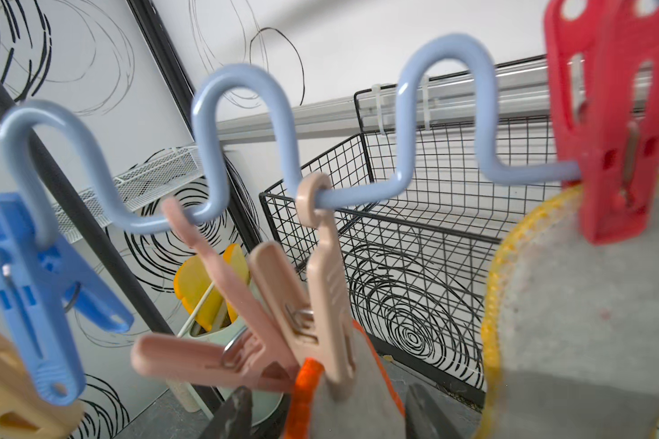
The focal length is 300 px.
the yellow-edged grey insole seen at (605, 327) relative offset (hand frame): 8.7cm to the right; 1.8cm up; 0.9cm forward
